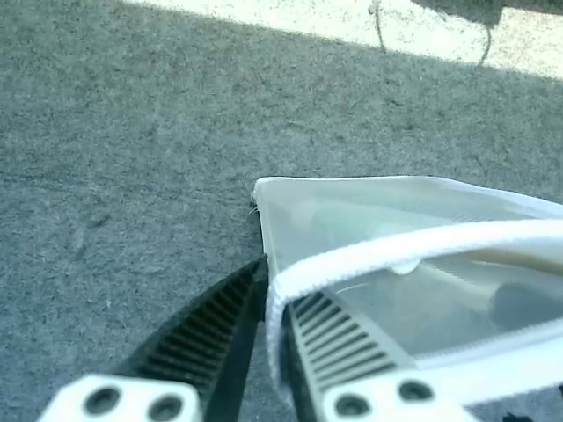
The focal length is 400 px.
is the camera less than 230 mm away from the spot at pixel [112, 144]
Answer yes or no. no
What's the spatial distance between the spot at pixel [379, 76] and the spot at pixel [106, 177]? 224 mm
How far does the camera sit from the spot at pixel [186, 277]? 285 mm
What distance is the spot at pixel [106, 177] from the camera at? 291 mm
